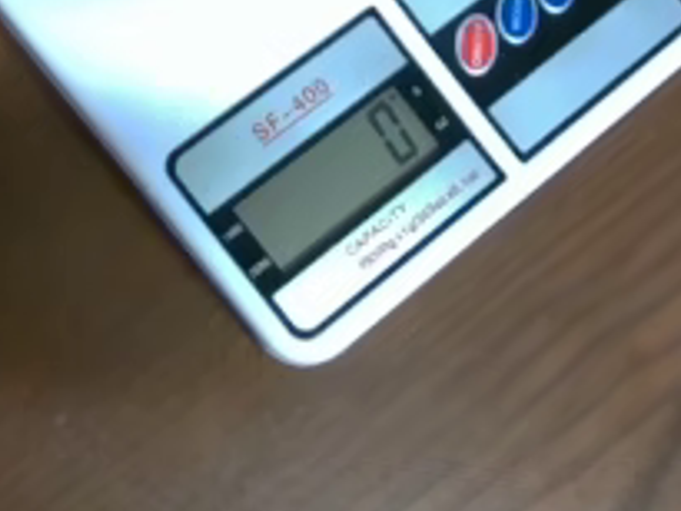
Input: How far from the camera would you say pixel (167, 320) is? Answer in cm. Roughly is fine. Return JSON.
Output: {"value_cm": 28}
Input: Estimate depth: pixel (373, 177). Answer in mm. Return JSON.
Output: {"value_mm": 269}
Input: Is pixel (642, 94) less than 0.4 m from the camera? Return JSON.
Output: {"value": true}
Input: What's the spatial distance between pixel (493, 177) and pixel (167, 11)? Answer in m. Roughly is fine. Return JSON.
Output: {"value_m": 0.09}
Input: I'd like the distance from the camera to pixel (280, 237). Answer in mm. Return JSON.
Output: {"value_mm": 262}
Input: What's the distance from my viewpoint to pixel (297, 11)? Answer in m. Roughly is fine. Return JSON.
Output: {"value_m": 0.27}
